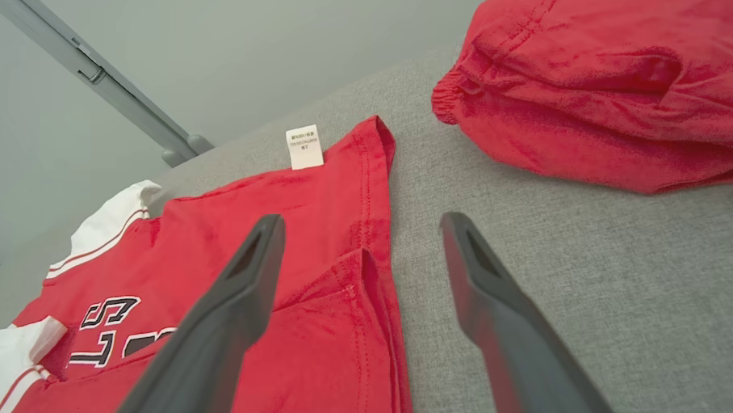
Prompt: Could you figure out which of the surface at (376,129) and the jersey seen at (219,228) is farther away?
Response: the jersey seen at (219,228)

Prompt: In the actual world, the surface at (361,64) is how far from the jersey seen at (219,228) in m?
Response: 0.470 m

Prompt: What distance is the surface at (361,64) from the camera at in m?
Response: 0.677 m

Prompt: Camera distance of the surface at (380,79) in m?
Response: 0.343 m

